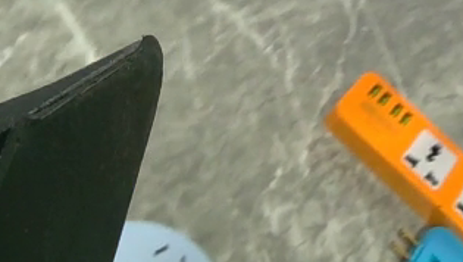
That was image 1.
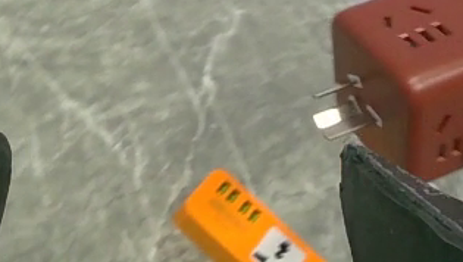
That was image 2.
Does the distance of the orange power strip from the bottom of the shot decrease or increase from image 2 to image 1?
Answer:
Increase.
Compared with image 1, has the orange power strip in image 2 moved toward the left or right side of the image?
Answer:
Left.
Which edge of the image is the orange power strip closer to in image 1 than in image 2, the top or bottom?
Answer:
Top.
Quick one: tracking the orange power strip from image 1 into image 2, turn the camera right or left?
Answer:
Left.
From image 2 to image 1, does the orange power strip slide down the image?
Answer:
No.
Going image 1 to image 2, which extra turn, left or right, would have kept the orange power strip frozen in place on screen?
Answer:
Left.
